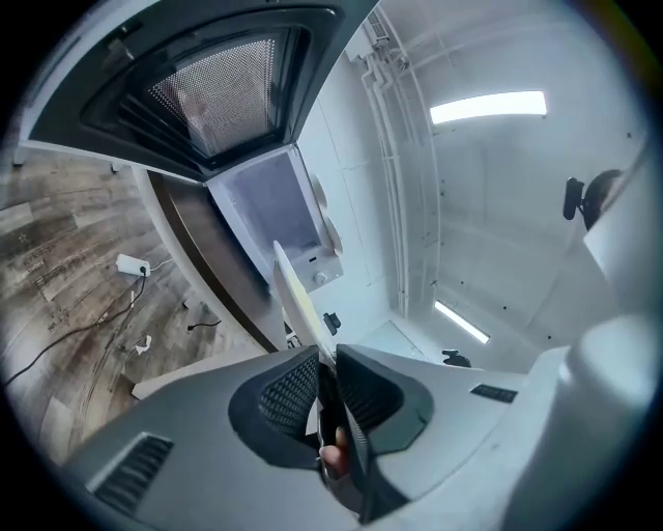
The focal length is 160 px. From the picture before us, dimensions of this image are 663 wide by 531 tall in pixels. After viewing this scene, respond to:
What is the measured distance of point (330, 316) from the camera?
9.469 feet

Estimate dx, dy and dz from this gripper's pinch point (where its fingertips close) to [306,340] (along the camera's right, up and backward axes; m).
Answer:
(-0.031, -0.015, -0.022)

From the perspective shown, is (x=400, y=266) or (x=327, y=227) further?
(x=400, y=266)

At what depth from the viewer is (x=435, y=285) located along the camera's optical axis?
2692mm

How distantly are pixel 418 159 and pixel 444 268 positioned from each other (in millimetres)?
2411

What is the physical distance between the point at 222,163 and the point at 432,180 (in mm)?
2986

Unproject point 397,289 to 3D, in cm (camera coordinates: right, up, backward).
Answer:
(171.3, -65.5, -385.9)

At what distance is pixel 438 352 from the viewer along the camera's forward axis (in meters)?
2.901

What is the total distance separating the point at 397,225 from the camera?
8.602 ft

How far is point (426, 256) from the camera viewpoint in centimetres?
304.8

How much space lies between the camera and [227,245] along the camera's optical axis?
1.078 ft

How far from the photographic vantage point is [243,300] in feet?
0.953

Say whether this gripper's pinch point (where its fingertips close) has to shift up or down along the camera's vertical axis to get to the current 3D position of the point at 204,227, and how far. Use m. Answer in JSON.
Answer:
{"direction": "up", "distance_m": 0.125}

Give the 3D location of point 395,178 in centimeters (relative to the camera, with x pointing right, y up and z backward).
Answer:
(99.3, 133.6, -215.7)

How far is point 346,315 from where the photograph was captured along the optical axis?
11.698 feet

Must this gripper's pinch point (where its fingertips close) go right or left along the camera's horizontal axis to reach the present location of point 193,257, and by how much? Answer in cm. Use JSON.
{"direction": "left", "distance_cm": 23.0}

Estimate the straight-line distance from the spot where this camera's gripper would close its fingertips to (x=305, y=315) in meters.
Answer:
0.041

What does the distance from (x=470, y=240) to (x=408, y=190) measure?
1.490m

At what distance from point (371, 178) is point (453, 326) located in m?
3.914

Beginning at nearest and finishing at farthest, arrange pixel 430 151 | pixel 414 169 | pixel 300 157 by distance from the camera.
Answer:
pixel 300 157
pixel 430 151
pixel 414 169

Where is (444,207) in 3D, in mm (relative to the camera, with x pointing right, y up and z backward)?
(2162, 1083, -2503)

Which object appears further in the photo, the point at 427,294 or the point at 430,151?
the point at 427,294

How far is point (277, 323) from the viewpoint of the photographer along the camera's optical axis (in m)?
0.420

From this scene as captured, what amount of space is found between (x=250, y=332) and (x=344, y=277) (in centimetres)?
285.5

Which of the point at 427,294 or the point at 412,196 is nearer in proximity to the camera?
the point at 412,196

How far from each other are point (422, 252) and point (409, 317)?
1827 millimetres

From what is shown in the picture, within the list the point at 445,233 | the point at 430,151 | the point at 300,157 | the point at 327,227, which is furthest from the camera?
the point at 445,233
